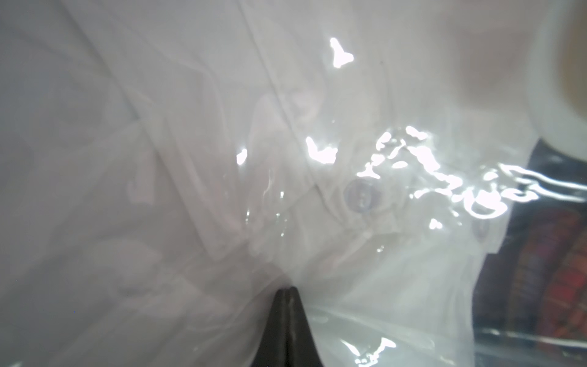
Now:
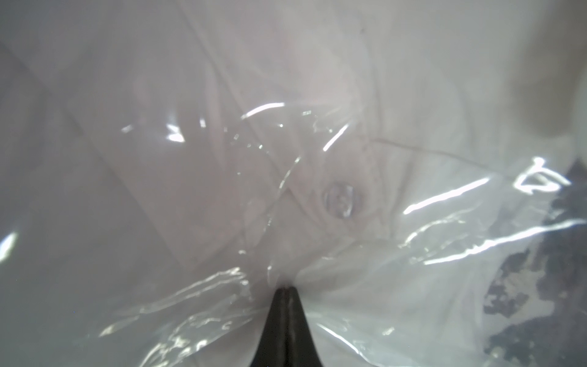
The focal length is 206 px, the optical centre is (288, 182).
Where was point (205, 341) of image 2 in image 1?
out of view
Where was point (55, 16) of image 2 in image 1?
out of view
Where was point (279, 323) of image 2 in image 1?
on the gripper
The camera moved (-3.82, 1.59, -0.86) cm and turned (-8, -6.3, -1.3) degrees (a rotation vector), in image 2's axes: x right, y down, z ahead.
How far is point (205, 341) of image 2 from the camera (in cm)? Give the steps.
Match in image 1: out of view, so can't triangulate
Estimated depth ≈ 10.0 cm
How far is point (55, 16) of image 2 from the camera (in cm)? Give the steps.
Match in image 1: out of view, so can't triangulate
Estimated depth ≈ 7.0 cm
